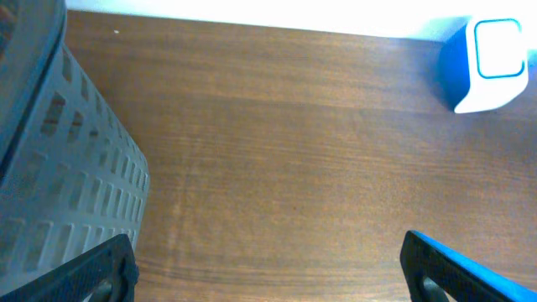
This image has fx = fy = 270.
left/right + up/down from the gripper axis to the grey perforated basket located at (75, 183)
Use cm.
left 13.9 cm, down 3.3 cm

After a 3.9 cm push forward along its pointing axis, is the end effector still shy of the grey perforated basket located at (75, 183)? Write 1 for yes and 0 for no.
1

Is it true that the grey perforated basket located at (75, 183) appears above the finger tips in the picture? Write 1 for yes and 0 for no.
1

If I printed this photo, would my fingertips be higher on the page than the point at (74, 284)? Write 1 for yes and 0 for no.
1

